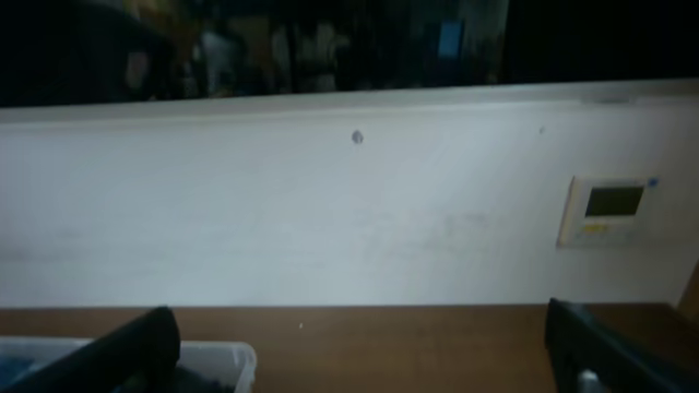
Lateral offset direction of the container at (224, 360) relative to the TCP: left or right?
Answer: Left, judging by the image.
Tell me whether the jaws would still fall short of the container once pushed 500 millimetres along their axis. Return a boolean.
Answer: false
